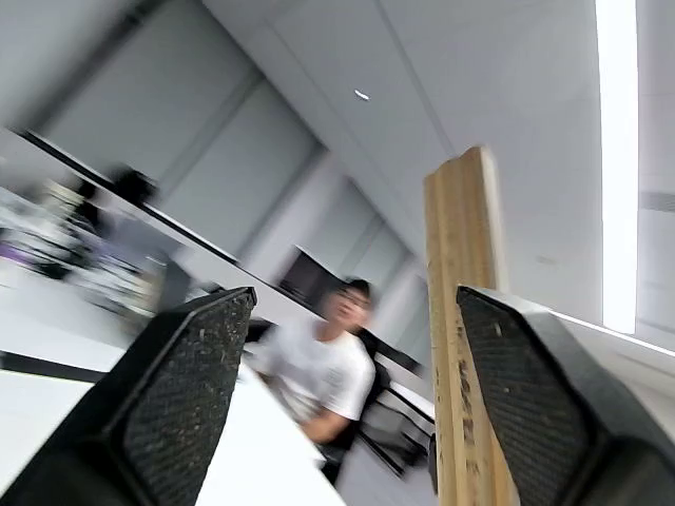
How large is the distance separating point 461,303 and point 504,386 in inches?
1.15

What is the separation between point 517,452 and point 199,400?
6.9 cm

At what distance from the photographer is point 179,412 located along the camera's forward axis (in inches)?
2.44

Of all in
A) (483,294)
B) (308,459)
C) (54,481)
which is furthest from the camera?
(308,459)

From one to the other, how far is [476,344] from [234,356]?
0.066 meters

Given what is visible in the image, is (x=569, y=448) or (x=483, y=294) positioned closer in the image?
(x=569, y=448)

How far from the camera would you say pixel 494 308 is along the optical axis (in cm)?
7.5

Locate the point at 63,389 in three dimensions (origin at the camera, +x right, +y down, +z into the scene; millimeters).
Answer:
(-453, 183, 506)

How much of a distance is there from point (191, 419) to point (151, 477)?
0.013 meters

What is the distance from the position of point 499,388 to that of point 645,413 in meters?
0.029

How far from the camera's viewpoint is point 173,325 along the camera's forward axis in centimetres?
6.4

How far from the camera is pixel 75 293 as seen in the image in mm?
862

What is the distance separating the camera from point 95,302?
0.885m

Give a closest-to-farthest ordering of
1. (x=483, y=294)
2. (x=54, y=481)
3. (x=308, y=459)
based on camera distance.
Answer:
(x=54, y=481), (x=483, y=294), (x=308, y=459)

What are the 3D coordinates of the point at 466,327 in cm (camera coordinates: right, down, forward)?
(3.4, 1.6, 9.4)

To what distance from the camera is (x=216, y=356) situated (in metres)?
0.076

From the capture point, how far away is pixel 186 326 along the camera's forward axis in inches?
2.51

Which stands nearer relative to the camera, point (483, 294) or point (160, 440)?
point (160, 440)

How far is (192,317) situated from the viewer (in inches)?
2.61

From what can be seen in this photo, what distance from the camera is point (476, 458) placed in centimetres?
11.9

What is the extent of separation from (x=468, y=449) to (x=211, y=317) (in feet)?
0.349

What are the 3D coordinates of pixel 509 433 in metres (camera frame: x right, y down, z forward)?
(0.036, 0.035, 0.071)
